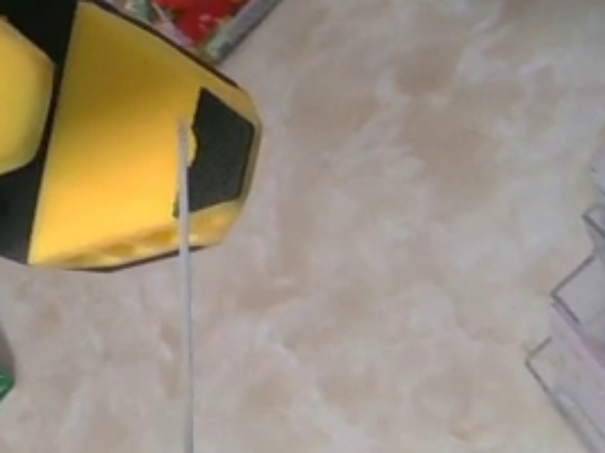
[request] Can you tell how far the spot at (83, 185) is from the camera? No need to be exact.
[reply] 18 centimeters
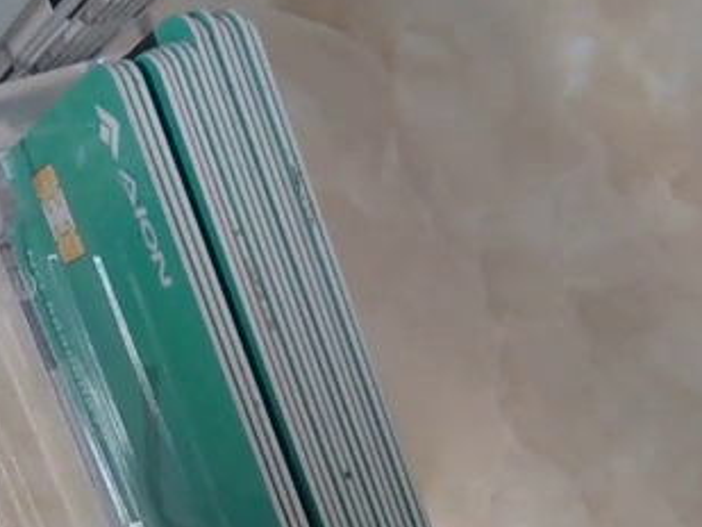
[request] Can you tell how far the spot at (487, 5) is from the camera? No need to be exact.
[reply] 23 centimeters
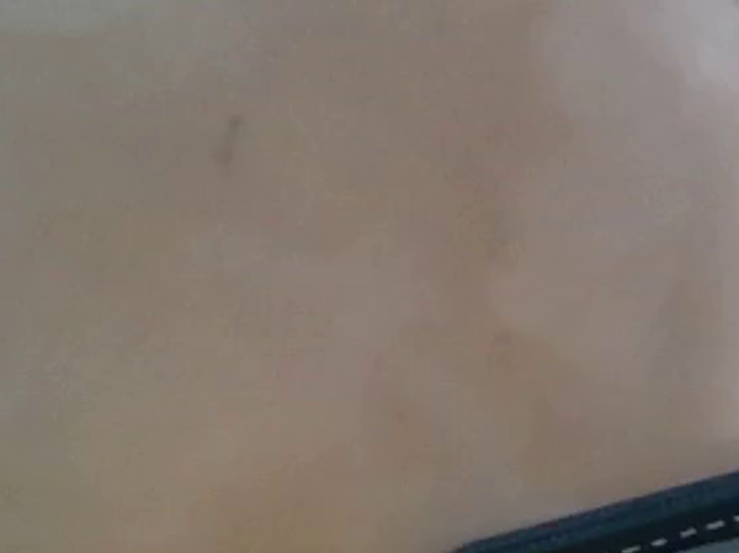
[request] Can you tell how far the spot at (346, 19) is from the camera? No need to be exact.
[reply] 7 centimeters
